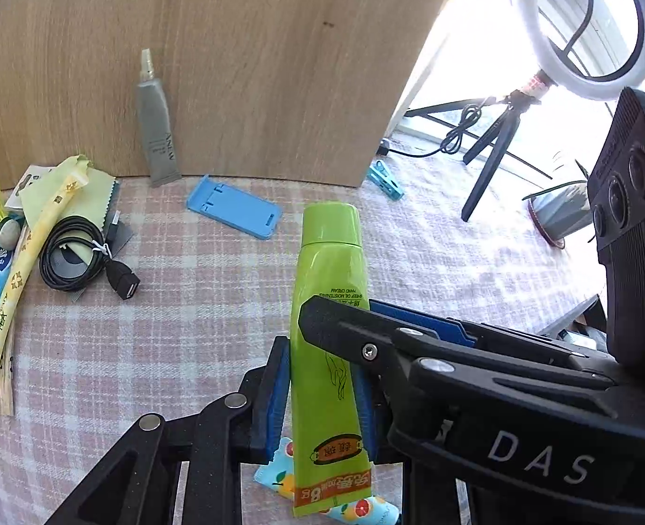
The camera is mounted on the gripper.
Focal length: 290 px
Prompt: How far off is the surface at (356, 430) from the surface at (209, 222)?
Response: roughly 0.186 m

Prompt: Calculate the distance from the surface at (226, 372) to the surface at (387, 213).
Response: 0.217 m or so.

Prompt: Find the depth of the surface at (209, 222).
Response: It's about 0.220 m away.

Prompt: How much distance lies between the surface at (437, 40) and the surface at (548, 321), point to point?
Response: I'd say 0.402 m.

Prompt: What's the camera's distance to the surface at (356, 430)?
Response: Estimated at 0.113 m.

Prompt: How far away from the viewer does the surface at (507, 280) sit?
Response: Around 0.320 m.

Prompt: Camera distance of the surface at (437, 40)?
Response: Estimated at 0.236 m.

